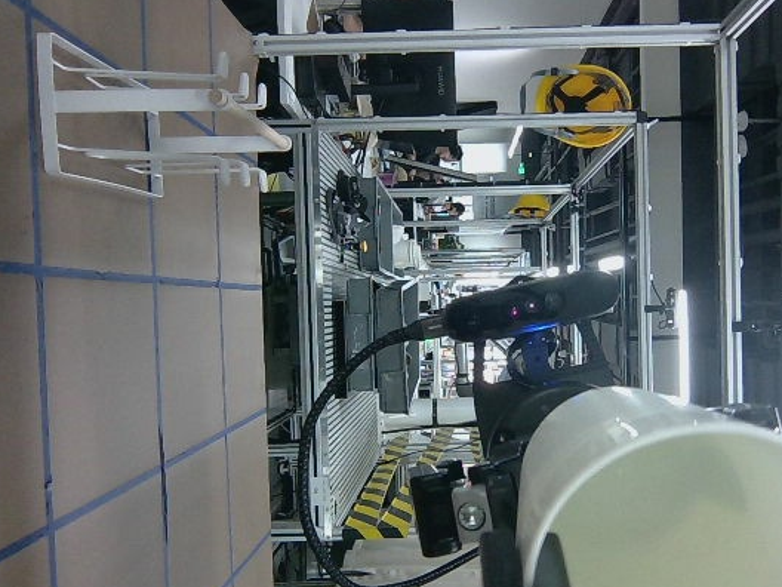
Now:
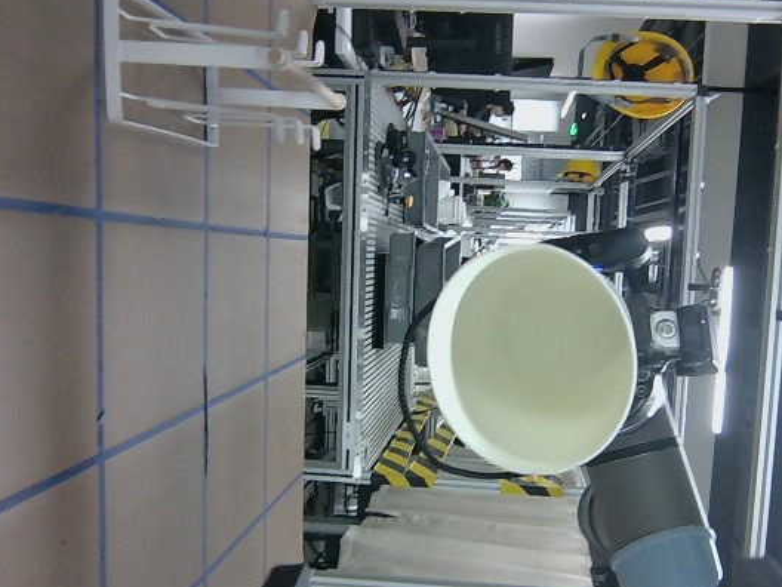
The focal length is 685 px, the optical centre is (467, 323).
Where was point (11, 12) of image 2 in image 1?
out of view
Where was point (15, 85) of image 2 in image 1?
out of view
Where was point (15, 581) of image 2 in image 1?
out of view
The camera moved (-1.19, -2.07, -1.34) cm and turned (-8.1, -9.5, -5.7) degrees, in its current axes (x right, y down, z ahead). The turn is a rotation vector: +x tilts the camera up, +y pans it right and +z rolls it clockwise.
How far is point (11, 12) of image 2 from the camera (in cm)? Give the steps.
Same point in image 1: out of view, so can't triangulate
Estimated depth ≈ 44.3 cm
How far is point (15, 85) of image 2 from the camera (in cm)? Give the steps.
Same point in image 1: out of view, so can't triangulate
Estimated depth ≈ 45.3 cm
